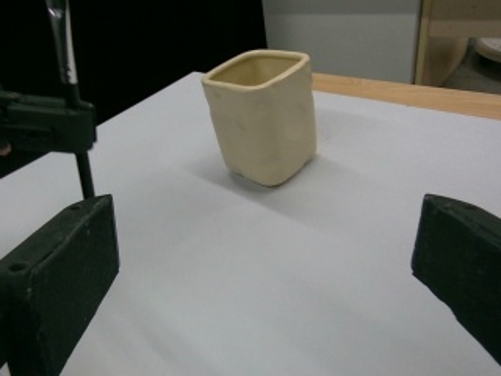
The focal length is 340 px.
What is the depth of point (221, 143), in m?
0.340
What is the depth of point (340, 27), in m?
1.411
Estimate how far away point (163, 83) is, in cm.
127.4
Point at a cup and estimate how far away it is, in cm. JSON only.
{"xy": [255, 88], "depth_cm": 26.9}
